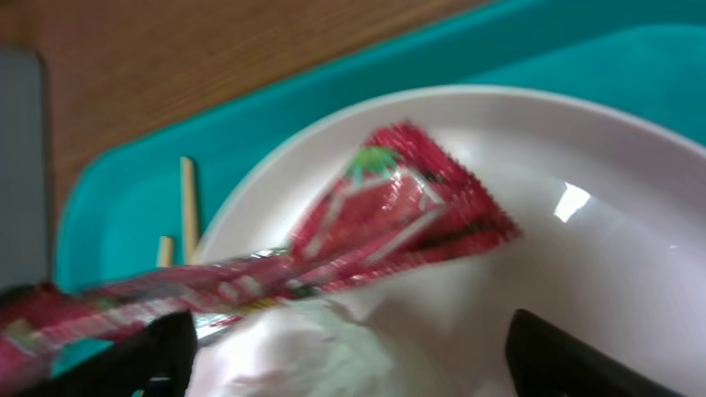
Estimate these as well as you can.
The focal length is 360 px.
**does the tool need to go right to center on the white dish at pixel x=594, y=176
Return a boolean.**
true

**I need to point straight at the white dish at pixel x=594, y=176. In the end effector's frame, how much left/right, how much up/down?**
right by 6.5 cm / up by 3.7 cm

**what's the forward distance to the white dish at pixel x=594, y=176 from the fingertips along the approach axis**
1.6 cm

